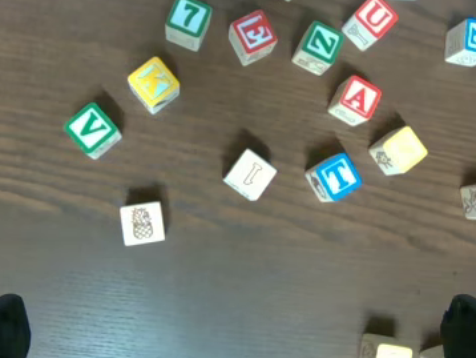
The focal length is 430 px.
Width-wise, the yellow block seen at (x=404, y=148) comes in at 29 mm.
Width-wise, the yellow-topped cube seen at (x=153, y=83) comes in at 31 mm.
